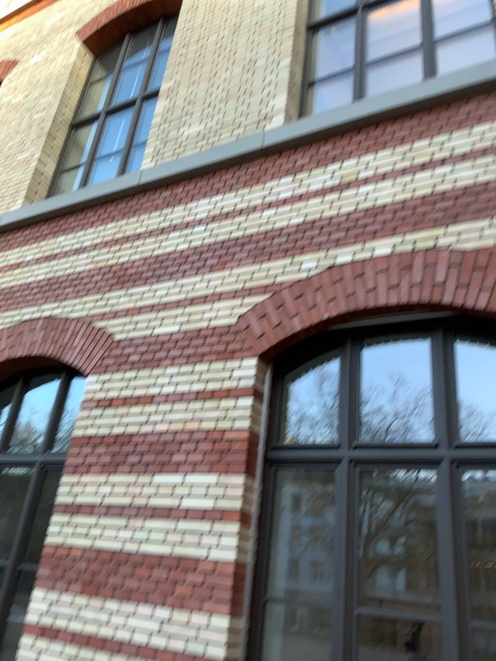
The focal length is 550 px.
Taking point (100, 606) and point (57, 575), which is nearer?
point (100, 606)

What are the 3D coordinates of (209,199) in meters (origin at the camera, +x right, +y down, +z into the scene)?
(-0.32, -1.06, 4.66)

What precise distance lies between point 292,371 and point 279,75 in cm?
258

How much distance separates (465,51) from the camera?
432 centimetres

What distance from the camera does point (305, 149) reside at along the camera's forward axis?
14.1 feet

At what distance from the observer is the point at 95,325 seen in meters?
4.64

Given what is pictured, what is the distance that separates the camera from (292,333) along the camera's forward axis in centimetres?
366

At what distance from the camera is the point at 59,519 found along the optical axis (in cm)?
386

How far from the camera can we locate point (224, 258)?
427 cm

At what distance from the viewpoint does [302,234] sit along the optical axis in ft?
13.0

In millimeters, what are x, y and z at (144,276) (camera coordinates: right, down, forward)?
(-866, -401, 4641)

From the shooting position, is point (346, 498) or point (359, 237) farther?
point (359, 237)

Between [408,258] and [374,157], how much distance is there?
0.96 meters

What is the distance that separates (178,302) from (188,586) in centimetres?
203

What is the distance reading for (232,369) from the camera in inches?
147

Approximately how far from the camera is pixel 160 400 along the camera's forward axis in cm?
393

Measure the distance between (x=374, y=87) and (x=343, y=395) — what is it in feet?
8.88

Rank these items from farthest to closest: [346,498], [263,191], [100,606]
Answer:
[263,191] > [100,606] > [346,498]

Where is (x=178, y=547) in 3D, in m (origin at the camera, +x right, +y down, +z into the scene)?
(-0.42, 1.36, 3.33)

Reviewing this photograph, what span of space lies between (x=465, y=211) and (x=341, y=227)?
0.81 meters

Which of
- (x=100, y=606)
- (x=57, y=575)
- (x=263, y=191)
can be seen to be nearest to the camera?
(x=100, y=606)

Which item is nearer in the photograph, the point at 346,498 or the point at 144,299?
the point at 346,498

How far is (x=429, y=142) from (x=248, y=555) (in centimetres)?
297
